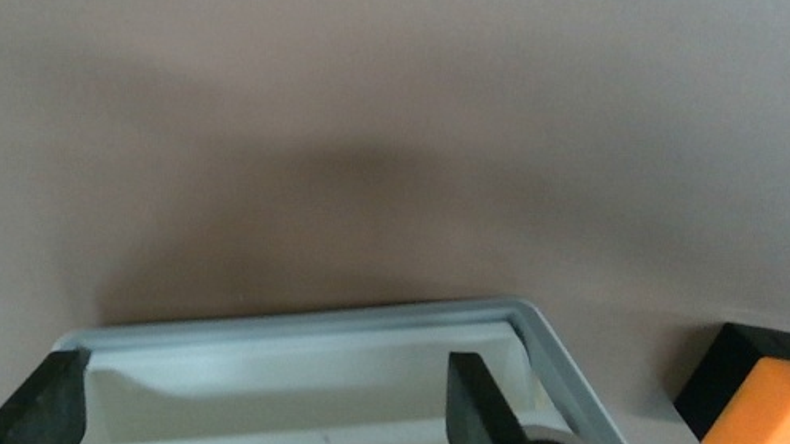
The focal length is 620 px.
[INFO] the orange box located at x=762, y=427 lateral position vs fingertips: right: 275 millimetres
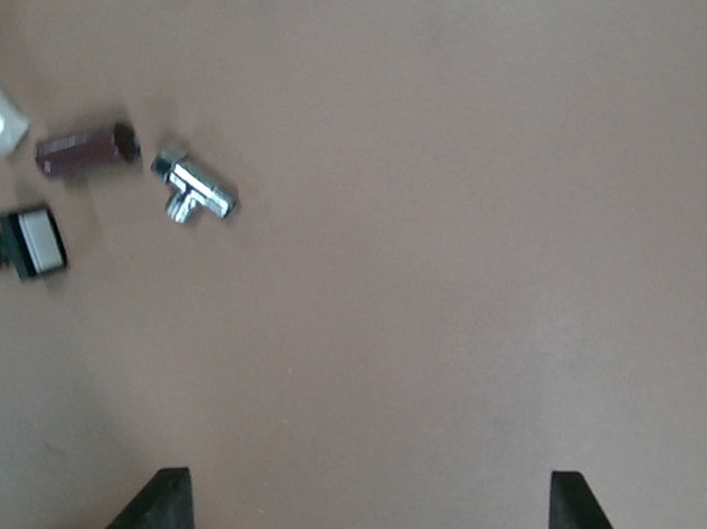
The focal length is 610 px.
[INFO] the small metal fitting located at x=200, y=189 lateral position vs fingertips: left: 130 millimetres
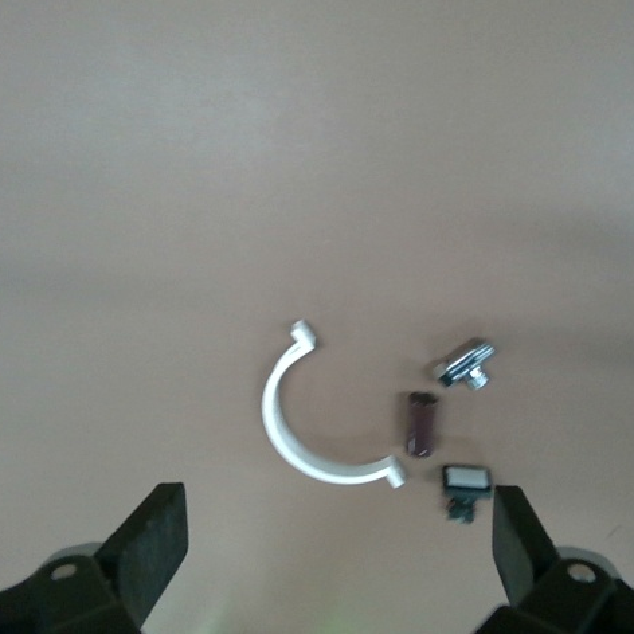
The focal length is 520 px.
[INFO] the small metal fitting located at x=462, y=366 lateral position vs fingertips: right: 97 millimetres
